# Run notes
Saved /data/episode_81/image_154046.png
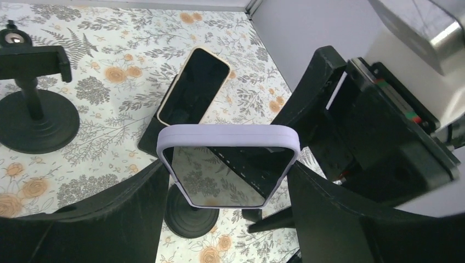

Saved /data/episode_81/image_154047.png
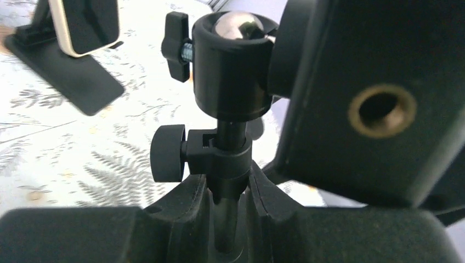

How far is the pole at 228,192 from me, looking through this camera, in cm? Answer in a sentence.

The range from the camera to the pole at 228,192 is 10.9 cm.

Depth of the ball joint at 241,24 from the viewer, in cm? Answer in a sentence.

The distance between the lens and the ball joint at 241,24 is 6.7 cm.

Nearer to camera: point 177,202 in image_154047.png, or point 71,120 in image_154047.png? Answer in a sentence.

Point 177,202 in image_154047.png and point 71,120 in image_154047.png differ in depth, and the closer of them is point 177,202 in image_154047.png.

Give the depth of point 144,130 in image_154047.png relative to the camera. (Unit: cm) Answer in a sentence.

Point 144,130 in image_154047.png appears at a camera distance of 32.9 cm.

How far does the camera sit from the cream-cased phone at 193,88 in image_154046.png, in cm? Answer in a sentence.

Along the camera's viewing axis, the cream-cased phone at 193,88 in image_154046.png is 40.8 cm out.

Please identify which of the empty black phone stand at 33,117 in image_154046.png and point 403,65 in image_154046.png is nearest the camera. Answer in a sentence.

From the camera's viewpoint, the closer of the empty black phone stand at 33,117 in image_154046.png and point 403,65 in image_154046.png is point 403,65 in image_154046.png.

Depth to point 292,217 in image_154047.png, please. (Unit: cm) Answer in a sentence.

Point 292,217 in image_154047.png lies at roughly 4.1 cm from the camera.

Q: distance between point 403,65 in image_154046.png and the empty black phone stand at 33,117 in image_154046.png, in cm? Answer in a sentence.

The 3D distance between point 403,65 in image_154046.png and the empty black phone stand at 33,117 in image_154046.png comes to 46.4 cm.

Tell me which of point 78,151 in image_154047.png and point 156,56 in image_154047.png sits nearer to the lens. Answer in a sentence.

Of point 78,151 in image_154047.png and point 156,56 in image_154047.png, the one in front from the camera's view is point 78,151 in image_154047.png.

